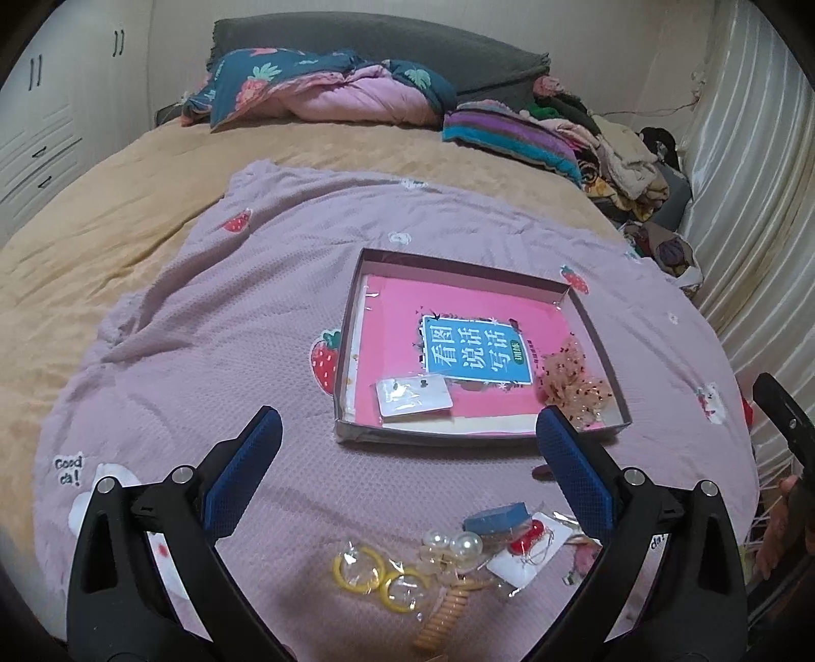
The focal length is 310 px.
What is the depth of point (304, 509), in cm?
19.6
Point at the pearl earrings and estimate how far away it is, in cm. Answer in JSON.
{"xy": [454, 544], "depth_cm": 18.0}
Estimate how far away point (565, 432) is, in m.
0.090
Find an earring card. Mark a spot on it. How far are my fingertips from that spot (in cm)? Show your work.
Where the fingertips would meet: pixel (406, 406), depth: about 13.1 cm
Earring card: pixel (414, 400), depth: about 27.2 cm
Forward = object depth - fingertip depth = 27.2 - 13.1 = 14.1 cm
Right of the fingertips: about 0.7 cm
Down from the fingertips: about 3.2 cm
Distance = sqrt(forward^2 + right^2 + down^2) = sqrt(14.1^2 + 0.7^2 + 3.2^2) = 14.5 cm
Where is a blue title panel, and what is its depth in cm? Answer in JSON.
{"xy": [477, 357], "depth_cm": 33.2}
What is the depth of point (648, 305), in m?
0.501
